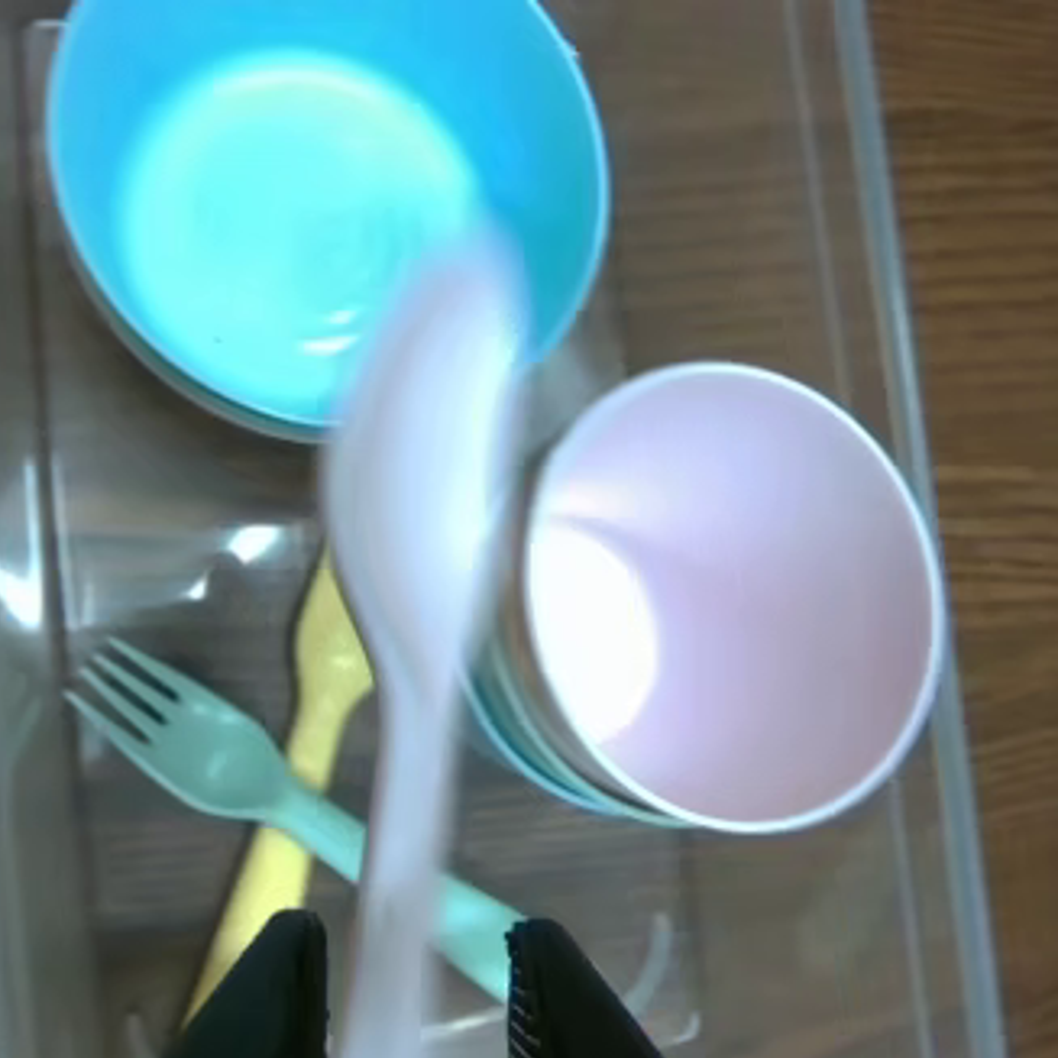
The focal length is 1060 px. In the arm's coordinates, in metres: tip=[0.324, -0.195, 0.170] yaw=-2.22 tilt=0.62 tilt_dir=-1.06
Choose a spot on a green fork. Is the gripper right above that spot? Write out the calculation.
Green fork: at (179, 742)
Where the gripper would land: (227, 792)
Error right in the picture ≈ -0.012 m
Error up in the picture ≈ 0.012 m
Picture right, in the arm's axes = (cos(yaw), sin(yaw)) = (cos(-2.22), sin(-2.22)) = (-0.605, -0.797)
Picture up, in the arm's axes = (-sin(yaw), cos(yaw)) = (0.797, -0.605)
Move = error right × picture right + error up × picture up = -0.012 × (-0.605, -0.797) + 0.012 × (0.797, -0.605) = (0.017, 0.002) m
Target = tip + move = (0.324, -0.195) + (0.017, 0.002) = (0.341, -0.193) m
Distance to move = √(0.017² + 0.002²) = 0.017 m
Lined up (within 0.02 m)? 0.017 < 0.02, so yes
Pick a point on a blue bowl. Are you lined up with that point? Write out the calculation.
Blue bowl: at (260, 224)
Where the gripper would land: (227, 792)
Error right in the picture ≈ 0.003 m
Error up in the picture ≈ 0.139 m
Picture right, in the arm's axes = (cos(yaw), sin(yaw)) = (cos(-2.22), sin(-2.22)) = (-0.605, -0.797)
Picture up, in the arm's axes = (-sin(yaw), cos(yaw)) = (0.797, -0.605)
Move = error right × picture right + error up × picture up = 0.003 × (-0.605, -0.797) + 0.139 × (0.797, -0.605) = (0.109, -0.086) m
Target = tip + move = (0.324, -0.195) + (0.109, -0.086) = (0.433, -0.281) m
Distance to move = √(0.109² + (-0.086)²) = 0.139 m
Lined up (within 0.02 m)? 0.139 ≥ 0.02, so no
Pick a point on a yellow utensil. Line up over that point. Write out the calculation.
Yellow utensil: at (318, 661)
Where the gripper would land: (227, 792)
Error right in the picture ≈ 0.022 m
Error up in the picture ≈ 0.032 m
Picture right, in the arm's axes = (cos(yaw), sin(yaw)) = (cos(-2.22), sin(-2.22)) = (-0.605, -0.797)
Picture up, in the arm's axes = (-sin(yaw), cos(yaw)) = (0.797, -0.605)
Move = error right × picture right + error up × picture up = 0.022 × (-0.605, -0.797) + 0.032 × (0.797, -0.605) = (0.012, -0.037) m
Target = tip + move = (0.324, -0.195) + (0.012, -0.037) = (0.336, -0.232) m
Distance to move = √(0.012² + (-0.037)²) = 0.039 m
Lined up to begin with (within 0.02 m)? 0.039 ≥ 0.02, so no
